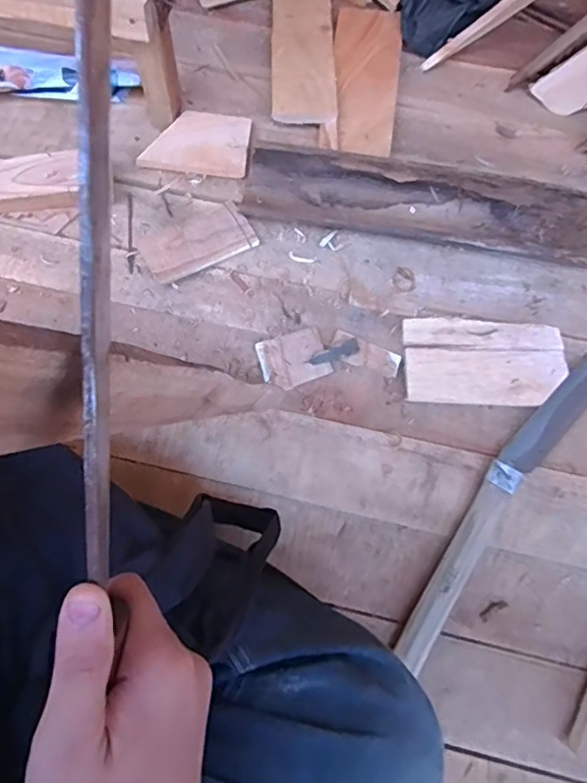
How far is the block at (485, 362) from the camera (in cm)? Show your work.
Edges: (402, 358), (568, 367)
Real size ≈ 18.7 cm
Apparent size = √((568 − 402)² + (367 − 358)²) = 166 px
Focal length ≈ 580 px
Distance from the camera = focal length × real size / apparent size = 580 × 18.7 / 166 = 65.3 cm
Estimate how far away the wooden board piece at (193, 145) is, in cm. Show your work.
Edges: (137, 158), (246, 172)
Real size ≈ 14.4 cm
Apparent size = √((246 − 137)² + (172 − 158)²) = 110 px
Distance from the camera = focal length × real size / apparent size = 580 × 14.4 / 110 = 75.9 cm
